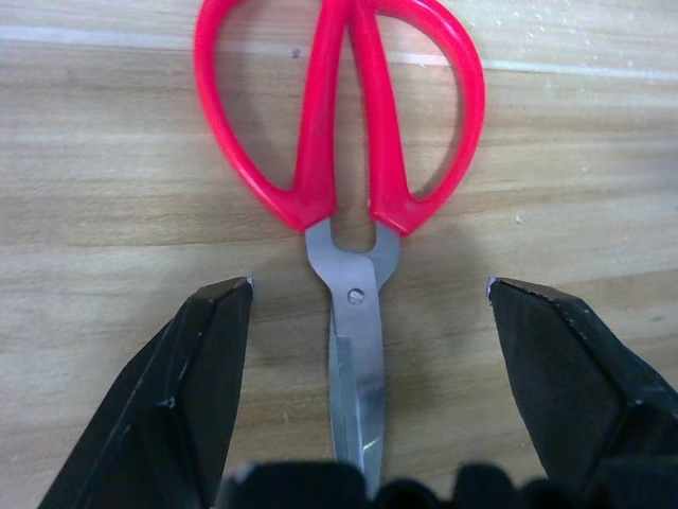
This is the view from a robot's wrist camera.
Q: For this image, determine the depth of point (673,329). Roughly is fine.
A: About 15 cm.
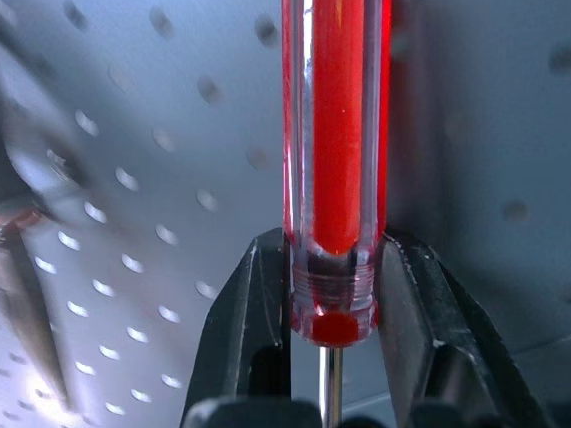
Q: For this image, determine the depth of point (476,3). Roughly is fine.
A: About 8 cm.
